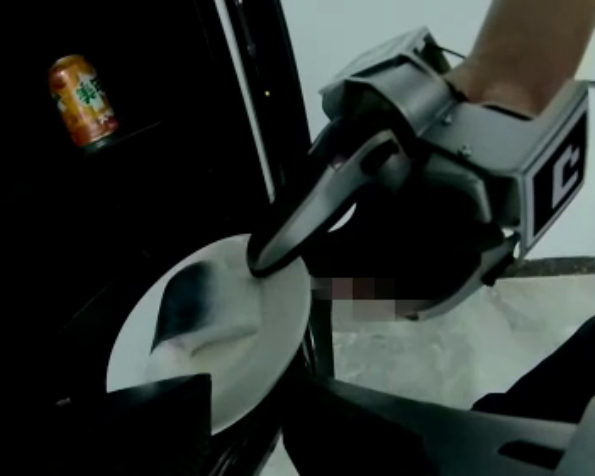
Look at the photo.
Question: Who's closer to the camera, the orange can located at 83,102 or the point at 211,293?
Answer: The point at 211,293 is closest.

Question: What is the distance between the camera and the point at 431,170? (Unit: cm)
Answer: Its depth is about 10.8 cm.

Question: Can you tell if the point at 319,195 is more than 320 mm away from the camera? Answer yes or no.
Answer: no

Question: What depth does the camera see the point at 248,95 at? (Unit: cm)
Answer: About 23.3 cm from the camera.

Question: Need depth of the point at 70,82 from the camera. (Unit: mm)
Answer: Approximately 193 mm.

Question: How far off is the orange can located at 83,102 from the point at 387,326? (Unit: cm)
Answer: I'd say 84.7 cm.

